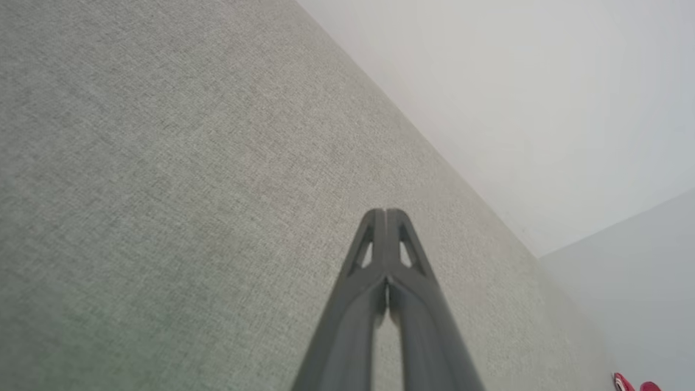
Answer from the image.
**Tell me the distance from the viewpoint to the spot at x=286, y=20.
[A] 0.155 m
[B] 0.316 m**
B

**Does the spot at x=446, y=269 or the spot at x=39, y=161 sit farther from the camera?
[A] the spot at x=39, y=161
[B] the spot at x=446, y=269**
B

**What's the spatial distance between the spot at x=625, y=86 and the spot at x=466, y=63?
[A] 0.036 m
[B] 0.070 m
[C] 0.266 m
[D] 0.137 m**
C

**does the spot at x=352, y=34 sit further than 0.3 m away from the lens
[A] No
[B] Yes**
B

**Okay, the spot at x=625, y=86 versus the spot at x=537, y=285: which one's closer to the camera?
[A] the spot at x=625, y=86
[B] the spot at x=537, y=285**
B

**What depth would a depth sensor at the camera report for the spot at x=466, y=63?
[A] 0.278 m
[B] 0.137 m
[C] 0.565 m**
C

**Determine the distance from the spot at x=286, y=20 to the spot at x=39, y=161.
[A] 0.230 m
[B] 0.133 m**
A

